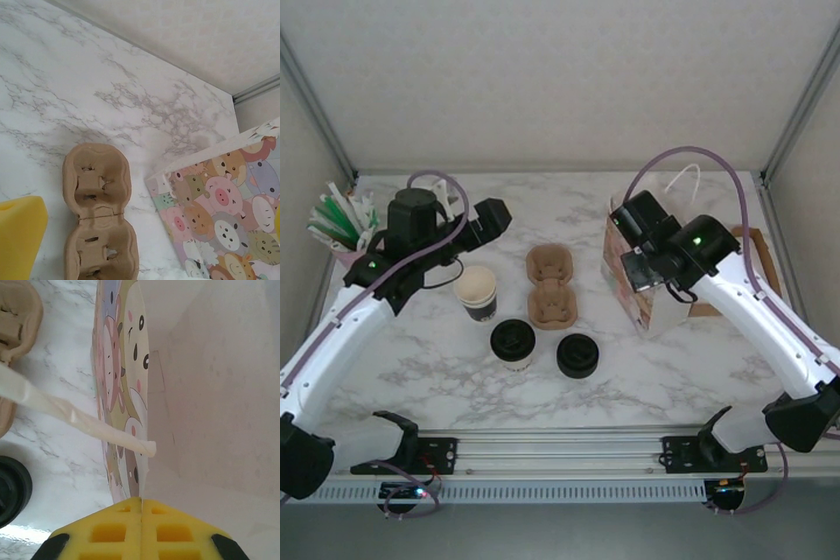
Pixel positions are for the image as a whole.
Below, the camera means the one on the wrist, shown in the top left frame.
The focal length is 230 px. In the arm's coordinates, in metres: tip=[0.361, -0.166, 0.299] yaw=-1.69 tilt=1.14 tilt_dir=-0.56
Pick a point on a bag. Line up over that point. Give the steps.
Bag: at (235, 204)
Where the gripper would land: (8, 232)
Error right in the image ≈ 0.242 m
Error up in the image ≈ 0.045 m
Image right, in the arm's axes = (cos(yaw), sin(yaw)) = (cos(-1.69), sin(-1.69)) = (-0.119, -0.993)
Image up, in the arm's axes = (-sin(yaw), cos(yaw)) = (0.993, -0.119)
Move = error right × image right + error up × image up = 0.242 × (-0.119, -0.993) + 0.045 × (0.993, -0.119) = (0.016, -0.246) m
Goal = tip + move = (0.361, -0.166) + (0.016, -0.246) = (0.377, -0.412) m
Distance to move = √(0.016² + (-0.246)²) = 0.247 m
Lined up to begin with (within 0.02 m)? 0.247 ≥ 0.02, so no
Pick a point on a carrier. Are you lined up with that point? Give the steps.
Carrier: at (95, 216)
Where the gripper would land: (8, 232)
Error right in the image ≈ 0.090 m
Error up in the image ≈ 0.025 m
Image right, in the arm's axes = (cos(yaw), sin(yaw)) = (cos(-1.69), sin(-1.69)) = (-0.119, -0.993)
Image up, in the arm's axes = (-sin(yaw), cos(yaw)) = (0.993, -0.119)
Move = error right × image right + error up × image up = 0.090 × (-0.119, -0.993) + 0.025 × (0.993, -0.119) = (0.014, -0.092) m
Goal = tip + move = (0.361, -0.166) + (0.014, -0.092) = (0.375, -0.258) m
Distance to move = √(0.014² + (-0.092)²) = 0.093 m
Lined up (within 0.02 m)? 0.093 ≥ 0.02, so no
